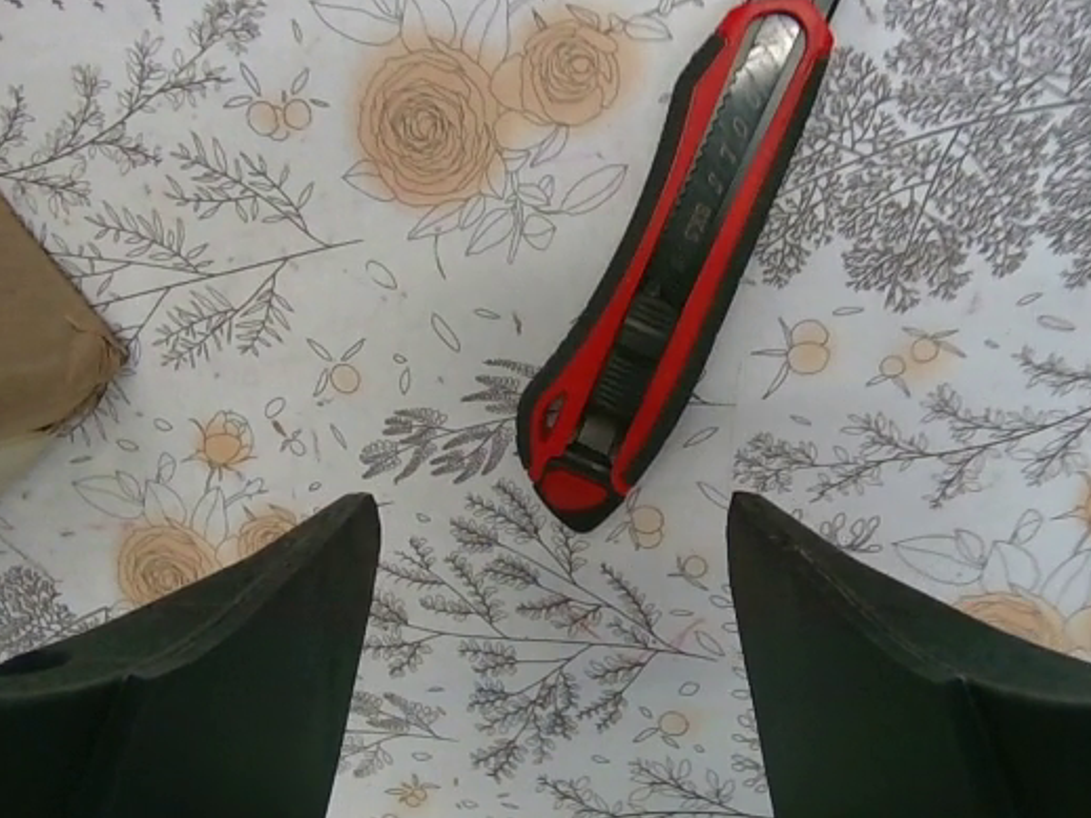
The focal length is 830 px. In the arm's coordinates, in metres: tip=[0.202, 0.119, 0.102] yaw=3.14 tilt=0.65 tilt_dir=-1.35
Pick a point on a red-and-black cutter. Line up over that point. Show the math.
Red-and-black cutter: pixel (604, 404)
Spot straight below the gripper: (602, 417)
Gap right in the image ≈ 0.000 m
Gap up in the image ≈ 0.003 m
Image right, in the arm's axes = (cos(yaw), sin(yaw)) = (cos(3.14), sin(3.14)) = (-1.000, 0.002)
Image up, in the arm's axes = (-sin(yaw), cos(yaw)) = (-0.002, -1.000)
Move = gap right × image right + gap up × image up = 0.000 × (-1.000, 0.002) + 0.003 × (-0.002, -1.000) = (0.000, -0.003) m
Target = tip + move = (0.202, 0.119) + (0.000, -0.003) = (0.202, 0.116) m
Distance to move = √(0.000² + (-0.003)²) = 0.003 m
Lined up already (within 0.02 m)? 0.003 < 0.02, so yes
